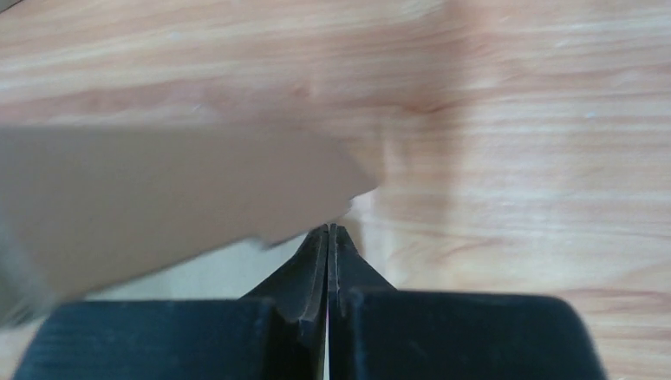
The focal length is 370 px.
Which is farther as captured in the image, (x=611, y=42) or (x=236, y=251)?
(x=236, y=251)

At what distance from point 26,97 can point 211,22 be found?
150mm

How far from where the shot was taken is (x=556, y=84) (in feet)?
0.503

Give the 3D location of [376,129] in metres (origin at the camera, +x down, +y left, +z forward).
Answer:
(-0.029, -0.019, 0.178)

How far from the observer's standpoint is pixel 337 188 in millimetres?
161

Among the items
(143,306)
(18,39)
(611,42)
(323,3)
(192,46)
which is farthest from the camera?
(18,39)

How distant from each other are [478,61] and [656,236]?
0.102 meters

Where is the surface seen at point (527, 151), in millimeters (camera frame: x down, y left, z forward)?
(-17, -82, 161)

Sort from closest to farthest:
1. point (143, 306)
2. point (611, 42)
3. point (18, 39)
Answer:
1. point (143, 306)
2. point (611, 42)
3. point (18, 39)

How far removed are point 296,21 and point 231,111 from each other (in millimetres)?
57

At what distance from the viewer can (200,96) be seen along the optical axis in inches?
7.94

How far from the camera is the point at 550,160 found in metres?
0.159

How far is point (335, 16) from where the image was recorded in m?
0.174

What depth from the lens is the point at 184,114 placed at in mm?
207

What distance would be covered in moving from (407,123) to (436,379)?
153 millimetres

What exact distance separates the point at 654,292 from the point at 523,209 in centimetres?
6.2

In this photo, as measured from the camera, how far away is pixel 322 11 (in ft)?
0.574

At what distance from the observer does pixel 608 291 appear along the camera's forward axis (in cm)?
16.1

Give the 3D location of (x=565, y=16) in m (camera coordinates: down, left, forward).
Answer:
(-0.069, -0.091, 0.148)

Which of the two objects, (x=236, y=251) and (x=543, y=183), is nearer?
(x=543, y=183)

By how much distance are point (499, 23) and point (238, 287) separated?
188 mm

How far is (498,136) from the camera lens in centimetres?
16.3

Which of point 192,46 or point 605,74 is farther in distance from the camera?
point 192,46
